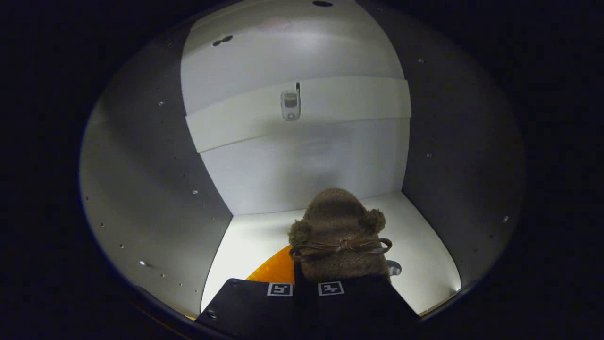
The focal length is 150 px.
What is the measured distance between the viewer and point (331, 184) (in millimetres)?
245

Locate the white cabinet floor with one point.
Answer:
[425, 264]

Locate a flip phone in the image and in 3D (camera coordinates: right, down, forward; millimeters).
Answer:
(290,104), at (-19, -103, 174)

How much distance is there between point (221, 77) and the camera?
5.69 inches

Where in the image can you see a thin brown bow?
(341, 246)

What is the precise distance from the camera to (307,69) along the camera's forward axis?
0.486ft

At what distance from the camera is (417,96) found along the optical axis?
0.469ft

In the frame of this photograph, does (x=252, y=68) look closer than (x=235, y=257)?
Yes

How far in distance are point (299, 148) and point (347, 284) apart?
0.610ft

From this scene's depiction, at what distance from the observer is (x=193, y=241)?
0.151m

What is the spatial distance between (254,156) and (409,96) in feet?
0.834

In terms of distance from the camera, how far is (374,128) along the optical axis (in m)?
0.192

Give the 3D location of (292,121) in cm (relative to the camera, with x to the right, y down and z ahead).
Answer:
(-1.7, -8.1, 18.6)

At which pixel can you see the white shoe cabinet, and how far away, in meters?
[302, 179], 0.237 meters

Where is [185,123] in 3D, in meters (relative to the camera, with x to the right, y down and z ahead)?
(-0.186, -0.093, 0.172)

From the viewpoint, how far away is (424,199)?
0.191 m

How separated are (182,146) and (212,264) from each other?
0.210 m

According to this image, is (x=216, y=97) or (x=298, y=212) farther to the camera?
(x=298, y=212)

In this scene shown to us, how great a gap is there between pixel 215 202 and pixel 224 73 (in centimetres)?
23.8

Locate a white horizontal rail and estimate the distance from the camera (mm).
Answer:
(349, 104), 174 mm

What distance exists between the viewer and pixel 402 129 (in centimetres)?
19.1
